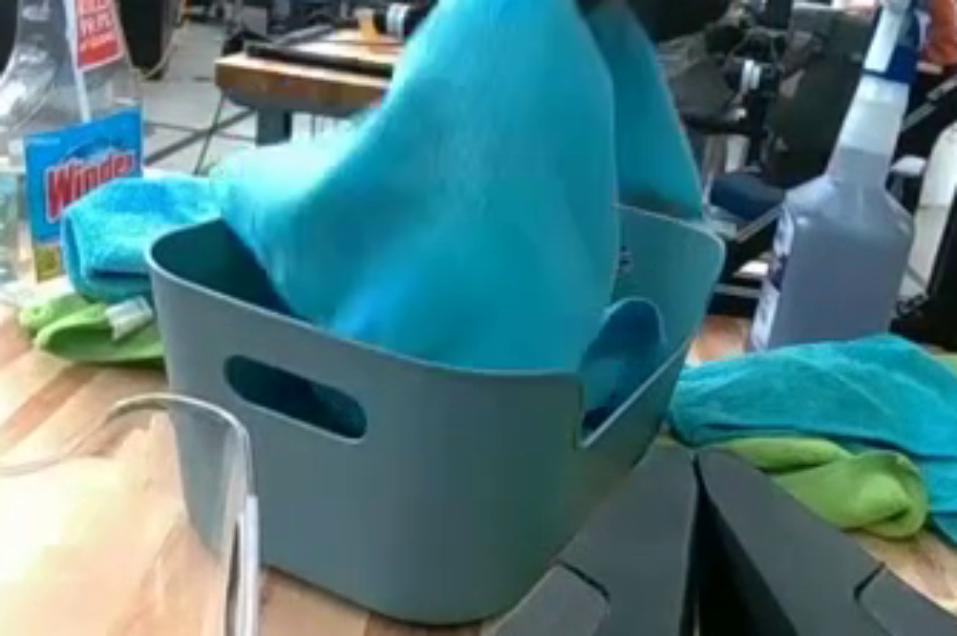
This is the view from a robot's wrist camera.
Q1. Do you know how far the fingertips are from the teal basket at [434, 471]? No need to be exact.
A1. That's about 25 centimeters.

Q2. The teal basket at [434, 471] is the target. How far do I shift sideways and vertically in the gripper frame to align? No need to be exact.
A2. Go 8 centimeters to the left and 11 centimeters down.

